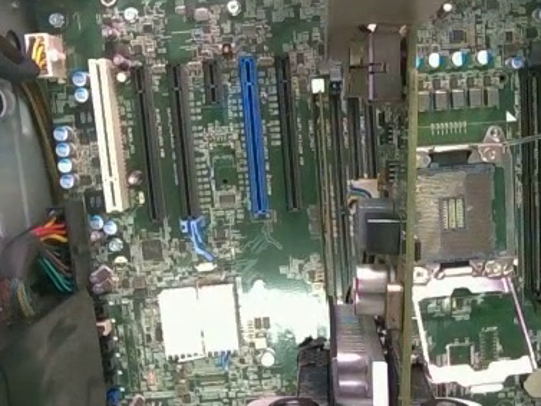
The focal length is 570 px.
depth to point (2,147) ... 30 centimeters
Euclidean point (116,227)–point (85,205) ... 2 centimeters
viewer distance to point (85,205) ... 34 centimeters
